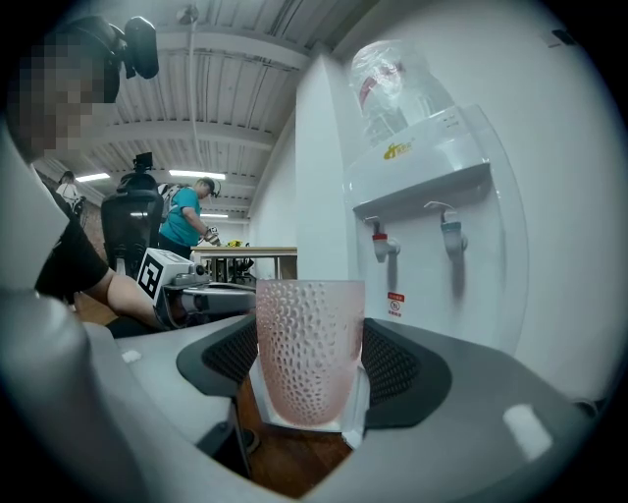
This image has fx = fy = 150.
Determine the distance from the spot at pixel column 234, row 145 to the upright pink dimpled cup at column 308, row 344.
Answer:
3.39 metres
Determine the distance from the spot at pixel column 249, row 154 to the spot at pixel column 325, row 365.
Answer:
3.56 metres
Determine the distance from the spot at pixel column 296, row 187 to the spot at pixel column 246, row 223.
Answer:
4.30 metres
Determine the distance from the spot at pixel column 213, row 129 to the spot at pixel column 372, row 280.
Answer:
2.97 metres
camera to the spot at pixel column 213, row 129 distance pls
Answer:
1.70 metres
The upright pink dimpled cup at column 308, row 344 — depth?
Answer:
0.06 metres
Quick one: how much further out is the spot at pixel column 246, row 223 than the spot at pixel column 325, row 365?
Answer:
4.69 metres
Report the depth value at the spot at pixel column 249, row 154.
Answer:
2.67 metres
